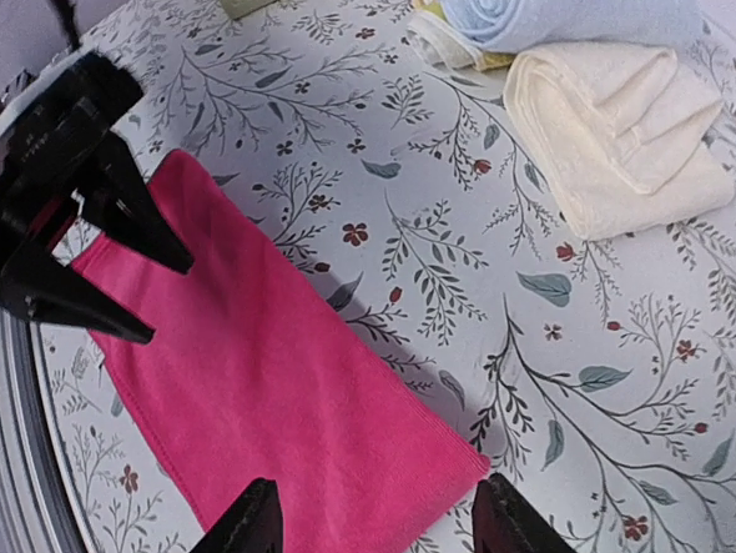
<question>How far away from the viewer does the cream-white towel at x=620, y=120 sit?</question>
<answer>229 mm</answer>
<question>How far away from the viewer does the pink towel at x=258, y=382 sit?</question>
<answer>224 mm</answer>
<question>How far away from the viewer does the spot at pixel x=137, y=332 sit?</question>
<answer>173 mm</answer>
<question>How far away from the viewer does the light blue towel at x=570, y=9 sit?</question>
<answer>200 mm</answer>
<question>How far away from the viewer does the spot at pixel x=246, y=325 sit?</question>
<answer>238 mm</answer>
